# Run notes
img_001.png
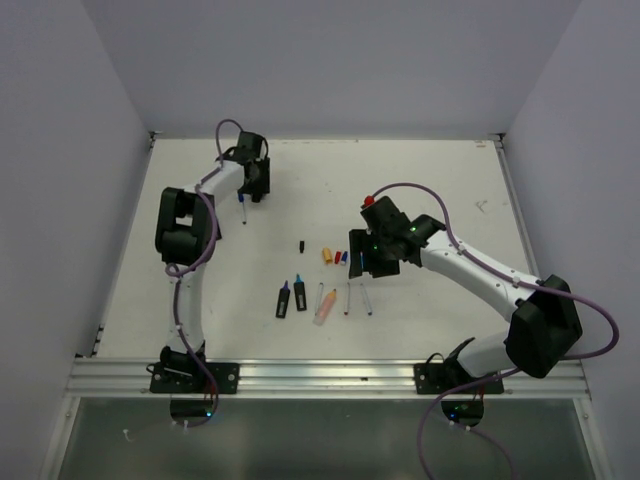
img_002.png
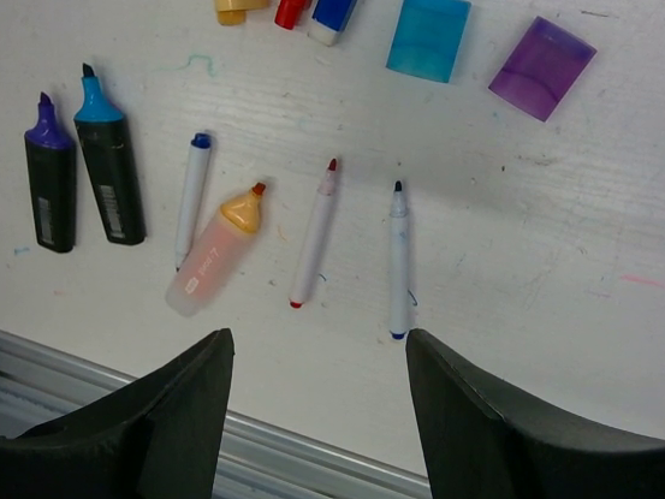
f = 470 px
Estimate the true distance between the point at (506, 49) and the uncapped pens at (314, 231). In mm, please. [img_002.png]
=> 119 millimeters
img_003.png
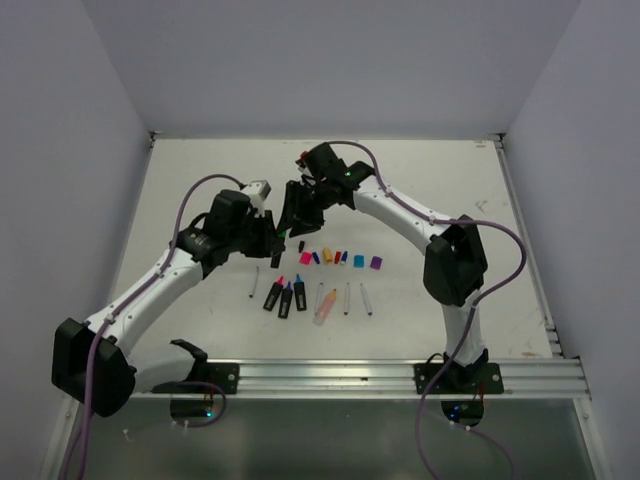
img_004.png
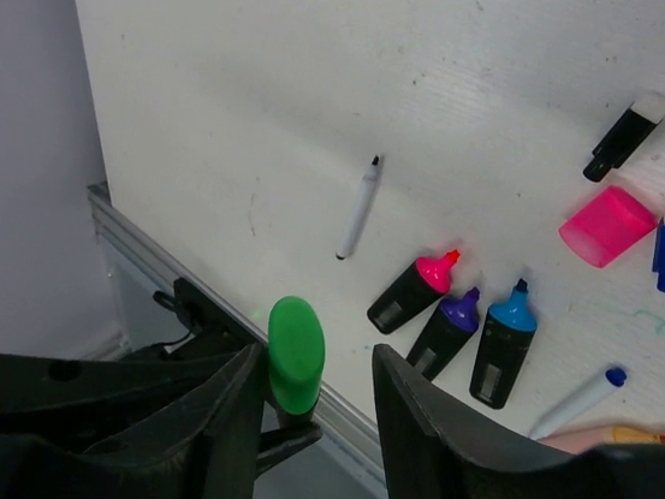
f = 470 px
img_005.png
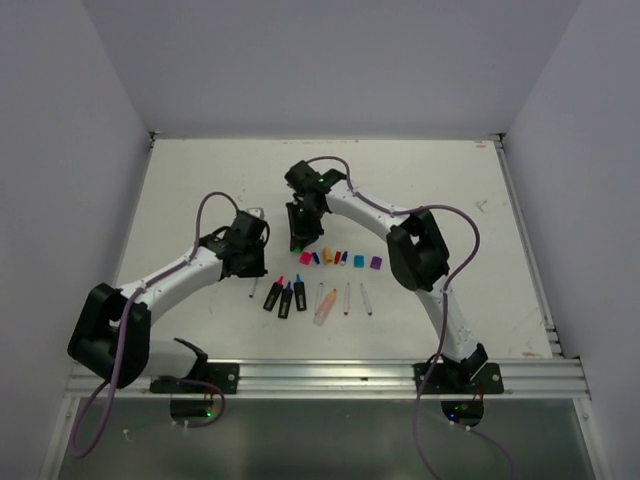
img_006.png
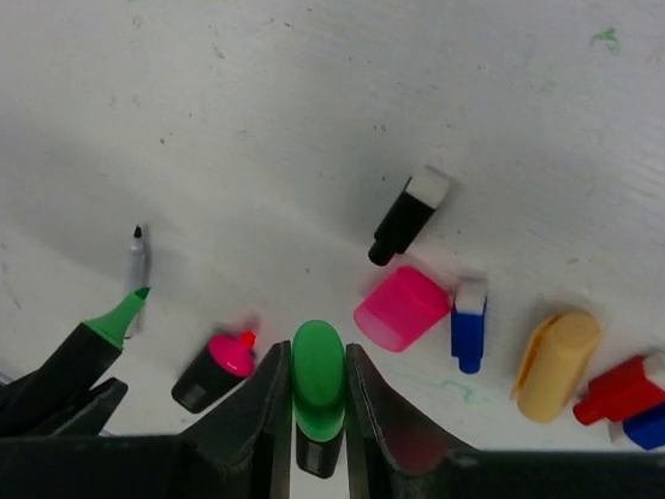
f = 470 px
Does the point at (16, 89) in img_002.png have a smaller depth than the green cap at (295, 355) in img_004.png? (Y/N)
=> N
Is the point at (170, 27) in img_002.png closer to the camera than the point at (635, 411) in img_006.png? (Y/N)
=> N
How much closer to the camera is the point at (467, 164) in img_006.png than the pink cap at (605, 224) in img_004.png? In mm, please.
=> 56 millimeters
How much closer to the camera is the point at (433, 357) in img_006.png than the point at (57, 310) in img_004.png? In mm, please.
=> 474 millimeters
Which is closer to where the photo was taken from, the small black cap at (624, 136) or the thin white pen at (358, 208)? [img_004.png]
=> The small black cap
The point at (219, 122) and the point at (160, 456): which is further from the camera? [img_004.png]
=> The point at (219, 122)
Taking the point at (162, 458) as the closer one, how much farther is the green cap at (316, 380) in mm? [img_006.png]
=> 89 millimeters
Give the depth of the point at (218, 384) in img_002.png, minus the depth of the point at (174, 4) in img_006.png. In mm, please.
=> -32 millimeters
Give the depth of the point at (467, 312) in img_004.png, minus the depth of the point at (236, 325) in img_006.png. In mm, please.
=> 41 millimeters
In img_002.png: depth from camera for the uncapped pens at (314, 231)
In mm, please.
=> 243 millimeters
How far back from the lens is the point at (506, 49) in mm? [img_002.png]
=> 191 millimeters
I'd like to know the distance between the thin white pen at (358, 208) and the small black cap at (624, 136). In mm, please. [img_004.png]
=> 163 millimeters
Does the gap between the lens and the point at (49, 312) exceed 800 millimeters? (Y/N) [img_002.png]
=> N
